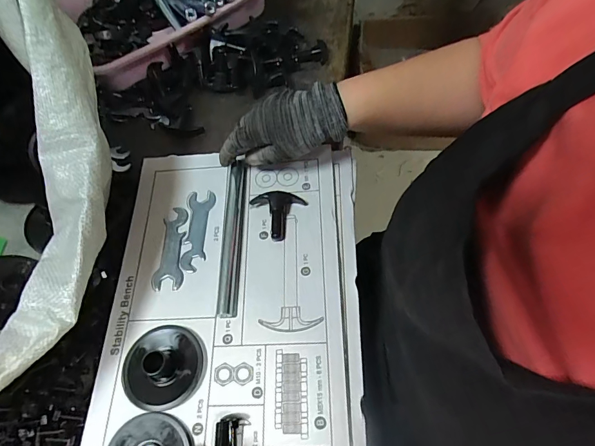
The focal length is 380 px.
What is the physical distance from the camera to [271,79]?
526 millimetres

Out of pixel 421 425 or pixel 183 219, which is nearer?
pixel 421 425

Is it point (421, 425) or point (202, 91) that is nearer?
point (421, 425)

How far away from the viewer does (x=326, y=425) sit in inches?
12.28

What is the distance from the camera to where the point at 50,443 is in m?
0.334

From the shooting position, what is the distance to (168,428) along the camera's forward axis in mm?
321

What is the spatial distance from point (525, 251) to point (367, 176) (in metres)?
1.114

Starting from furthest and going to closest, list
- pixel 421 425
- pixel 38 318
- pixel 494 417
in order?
pixel 38 318 → pixel 421 425 → pixel 494 417

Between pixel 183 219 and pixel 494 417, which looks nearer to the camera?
pixel 494 417

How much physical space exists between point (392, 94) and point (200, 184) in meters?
0.228

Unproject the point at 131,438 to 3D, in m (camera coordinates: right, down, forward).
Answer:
(-0.139, 0.180, 0.319)

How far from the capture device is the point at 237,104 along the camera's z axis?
52.2 cm

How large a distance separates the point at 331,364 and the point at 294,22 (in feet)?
1.609

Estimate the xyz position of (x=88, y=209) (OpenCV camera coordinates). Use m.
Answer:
(-0.179, -0.011, 0.327)

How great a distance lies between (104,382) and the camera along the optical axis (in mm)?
344

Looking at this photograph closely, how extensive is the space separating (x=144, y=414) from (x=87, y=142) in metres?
0.243

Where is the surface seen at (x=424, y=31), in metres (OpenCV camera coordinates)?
(0.435, -0.657, 1.309)

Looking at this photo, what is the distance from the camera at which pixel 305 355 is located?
0.339 metres

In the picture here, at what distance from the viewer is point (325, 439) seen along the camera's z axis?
0.307 meters

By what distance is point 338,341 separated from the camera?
34.4 cm

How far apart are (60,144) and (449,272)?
339 millimetres

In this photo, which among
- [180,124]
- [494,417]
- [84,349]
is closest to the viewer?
[494,417]

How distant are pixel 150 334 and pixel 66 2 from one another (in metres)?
0.575
